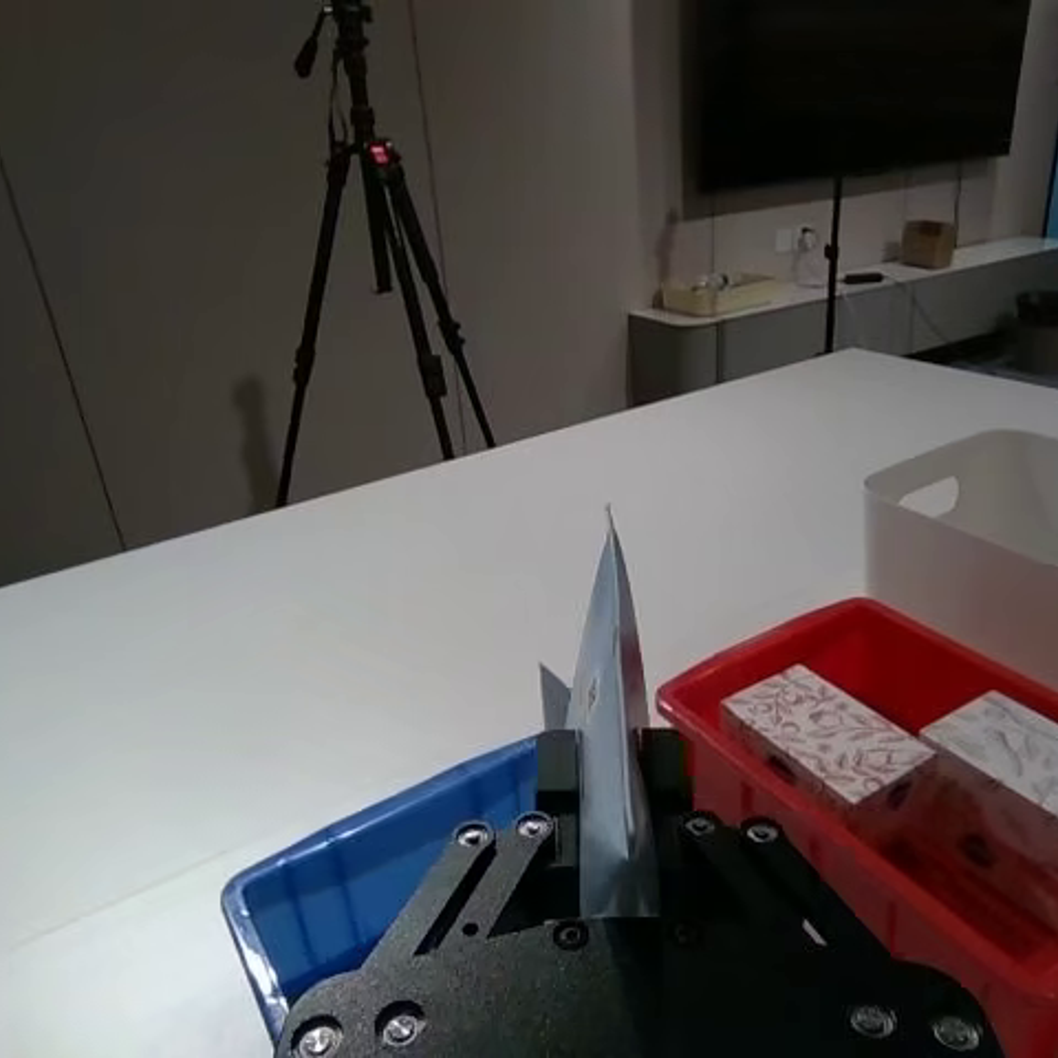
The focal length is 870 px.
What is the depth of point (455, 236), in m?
2.13
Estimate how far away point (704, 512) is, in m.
0.80
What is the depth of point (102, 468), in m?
1.73
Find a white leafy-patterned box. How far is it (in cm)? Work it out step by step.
Location: (845, 754)
Edge pixels: (745, 689), (909, 798)
Span in pixels = sqrt((909 - 745)^2 + (798 - 689)^2) = 197 px
Physical span ≈ 9.4 cm
Depth = focal length * physical span / span in pixels = 870 * 9.4 / 197 = 41.5 cm
